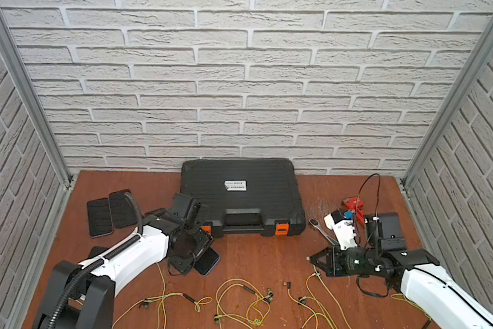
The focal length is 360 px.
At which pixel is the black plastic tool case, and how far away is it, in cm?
(247, 196), 110.7 cm
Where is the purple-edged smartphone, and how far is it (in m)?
(99, 218), 1.112 m
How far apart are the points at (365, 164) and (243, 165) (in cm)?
42.2
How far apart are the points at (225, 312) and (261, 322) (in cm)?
9.5
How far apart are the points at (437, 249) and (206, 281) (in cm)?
72.6
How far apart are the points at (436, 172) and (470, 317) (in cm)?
77.2
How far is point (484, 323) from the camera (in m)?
0.480
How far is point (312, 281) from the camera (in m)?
0.993
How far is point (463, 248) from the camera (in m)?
0.997
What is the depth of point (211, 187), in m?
1.110
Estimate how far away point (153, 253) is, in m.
0.630
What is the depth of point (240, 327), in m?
0.902
